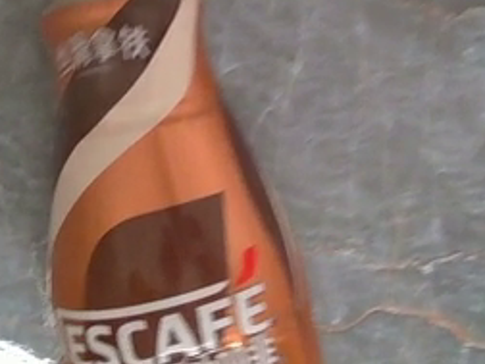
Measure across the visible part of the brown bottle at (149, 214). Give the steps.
True size: about 4.7 cm
Edge pixels: (49, 234), (266, 192)
Size in the image = sqrt((266 - 49)^2 + (234 - 192)^2) = 221 px
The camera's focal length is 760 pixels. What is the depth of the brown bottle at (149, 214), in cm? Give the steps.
Distance = focal length * true size / size in the image = 760 * 4.7 / 221 = 16.2 cm
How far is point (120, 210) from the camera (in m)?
0.152
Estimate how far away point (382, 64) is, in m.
0.217
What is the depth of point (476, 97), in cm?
22.8
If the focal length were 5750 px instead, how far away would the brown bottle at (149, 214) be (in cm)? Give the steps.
Distance = focal length * true size / size in the image = 5750 * 4.7 / 221 = 122.3 cm
